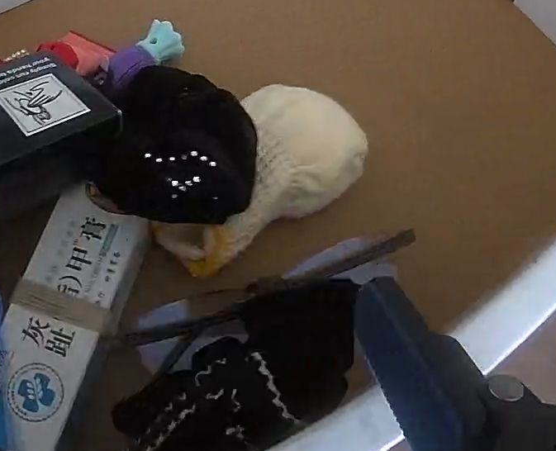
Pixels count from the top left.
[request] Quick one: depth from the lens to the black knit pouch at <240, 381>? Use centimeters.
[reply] 15.0 cm
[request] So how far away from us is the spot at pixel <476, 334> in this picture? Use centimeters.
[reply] 13.1 cm
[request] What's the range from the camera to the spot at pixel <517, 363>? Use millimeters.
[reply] 234 mm
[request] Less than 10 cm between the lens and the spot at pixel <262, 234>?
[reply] No
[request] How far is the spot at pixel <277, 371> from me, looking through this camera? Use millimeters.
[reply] 152 mm
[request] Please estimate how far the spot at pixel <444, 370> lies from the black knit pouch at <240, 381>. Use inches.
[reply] 3.0 in
